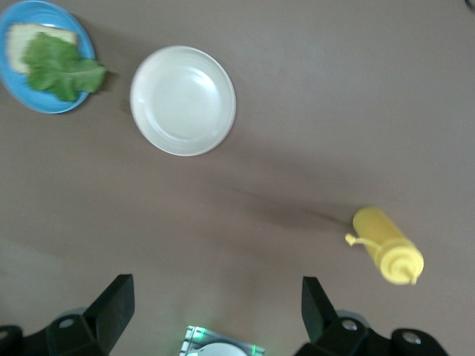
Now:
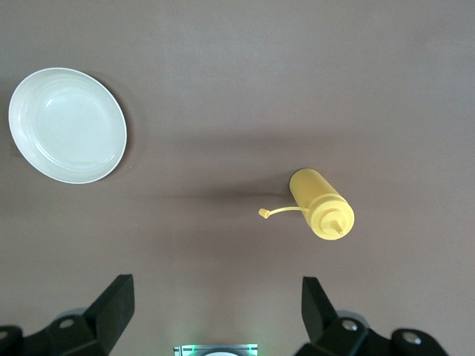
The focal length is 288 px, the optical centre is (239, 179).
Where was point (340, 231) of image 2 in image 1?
[408, 277]
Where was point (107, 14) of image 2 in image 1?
[254, 17]
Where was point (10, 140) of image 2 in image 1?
[125, 96]
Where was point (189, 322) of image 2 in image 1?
[212, 307]
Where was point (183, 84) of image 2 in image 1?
[295, 97]
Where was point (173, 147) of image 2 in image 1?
[263, 149]
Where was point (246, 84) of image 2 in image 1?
[351, 116]
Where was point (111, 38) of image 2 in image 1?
[249, 38]
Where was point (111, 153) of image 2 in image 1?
[208, 136]
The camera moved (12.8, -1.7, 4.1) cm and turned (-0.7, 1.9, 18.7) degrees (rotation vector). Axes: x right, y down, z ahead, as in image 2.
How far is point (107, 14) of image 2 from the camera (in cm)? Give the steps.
Match in image 1: (254, 17)
Lens distortion: small
Corrected for the turn = (254, 17) rotated by (0.7, -1.9, -18.7) degrees = (191, 17)
Shift in x = 191 - 107 = 84 px
Pixels from centre = 191 - 239 = -48 px
Depth = (focal length * move right - pixels from centre * move ahead) / shift = (288 * 12.8 - (-48) * 4.1) / 84 = (3686.4 - (-196.8)) / 84 = 3883.2 / 84 = 46.2 cm
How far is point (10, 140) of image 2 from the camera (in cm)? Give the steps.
Match in image 1: (125, 96)
Lens distortion: small
Corrected for the turn = (125, 96) rotated by (0.7, -1.9, -18.7) degrees = (92, 134)
Shift in x = 92 - 10 = 82 px
Pixels from centre = 92 - 239 = -147 px
Depth = (focal length * move right - pixels from centre * move ahead) / shift = (288 * 12.8 - (-147) * 4.1) / 82 = (3686.4 - (-602.7)) / 82 = 4289.1 / 82 = 52.3 cm
